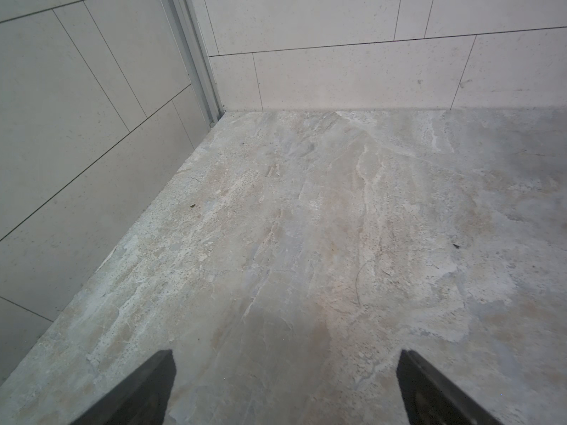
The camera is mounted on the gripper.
1. depth of pixel (147, 222)
27.6 cm.
2. When you look at this picture and think about how far things are from the camera, which would you say is nearer, pixel (489, 256) or pixel (347, 349)?
Pixel (347, 349).
3. Depth to pixel (89, 381), please.
16.6 cm.
4. Verify: pixel (494, 109) has smaller depth from the camera than pixel (314, 411). (Y/N)
N.
